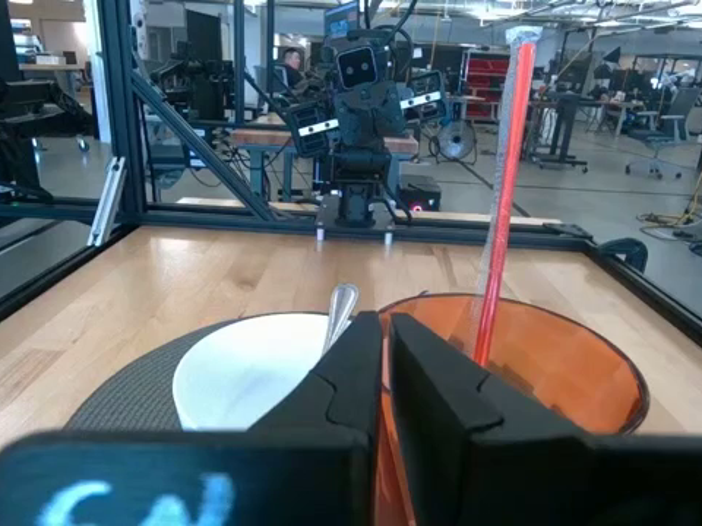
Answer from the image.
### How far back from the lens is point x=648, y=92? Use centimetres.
411.9

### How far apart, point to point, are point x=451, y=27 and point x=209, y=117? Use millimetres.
3063

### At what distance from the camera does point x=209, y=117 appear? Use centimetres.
189.3

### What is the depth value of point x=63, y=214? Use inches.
29.6

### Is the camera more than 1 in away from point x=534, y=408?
yep

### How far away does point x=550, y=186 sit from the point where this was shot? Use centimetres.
412.5

